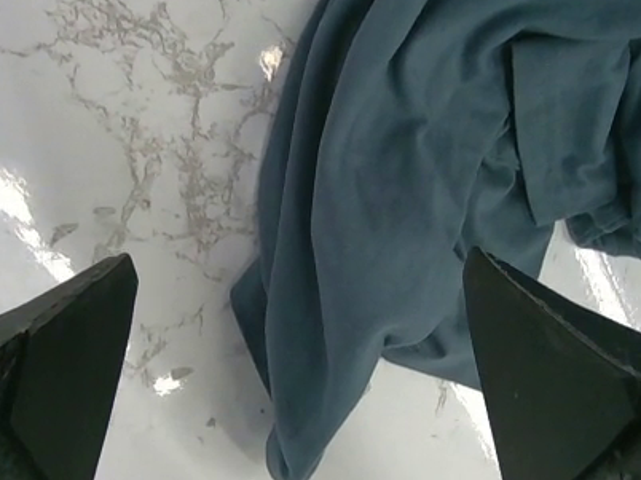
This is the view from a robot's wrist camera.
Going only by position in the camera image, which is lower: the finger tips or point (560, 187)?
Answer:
the finger tips
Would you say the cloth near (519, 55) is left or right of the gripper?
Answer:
right
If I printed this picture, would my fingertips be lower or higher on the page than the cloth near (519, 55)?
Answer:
lower
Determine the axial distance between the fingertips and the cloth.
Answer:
0.155m
